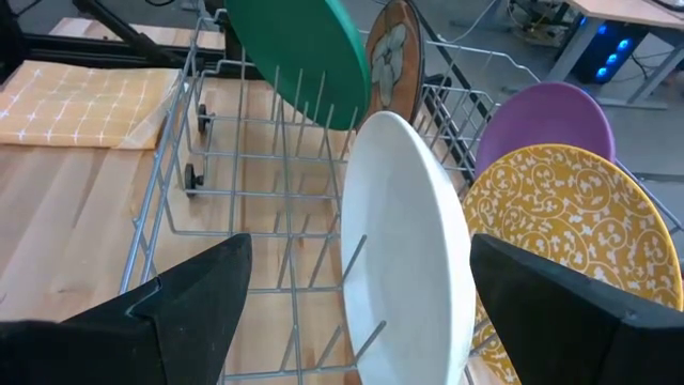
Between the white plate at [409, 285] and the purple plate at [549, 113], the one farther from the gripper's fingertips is the purple plate.
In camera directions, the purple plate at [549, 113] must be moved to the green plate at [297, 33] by 11.7 inches left, 4.0 inches up and 0.8 inches forward.
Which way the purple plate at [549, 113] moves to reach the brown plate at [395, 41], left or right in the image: left.
